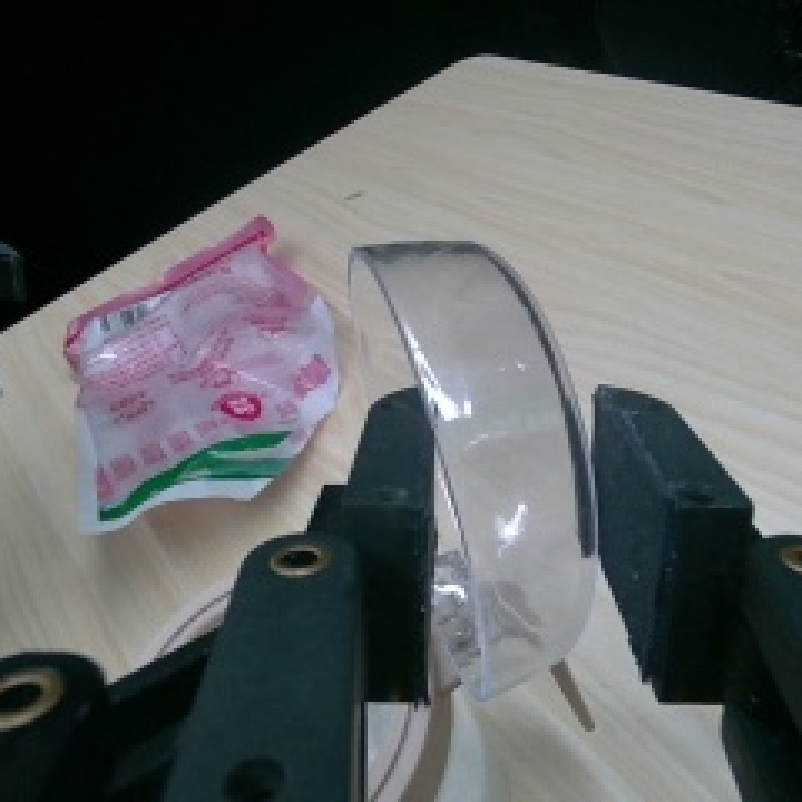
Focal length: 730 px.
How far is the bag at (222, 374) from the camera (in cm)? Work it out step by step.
Physical span ≈ 13.8 cm
Edge pixels: (80, 454), (331, 315)
Span in the image = √((331 − 80)² + (454 − 315)²) = 287 px
Depth = focal length × physical span ÷ span in the image = 730 × 13.8 ÷ 287 = 35.1 cm
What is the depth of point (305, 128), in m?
1.125
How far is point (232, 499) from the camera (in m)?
0.309
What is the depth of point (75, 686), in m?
0.058
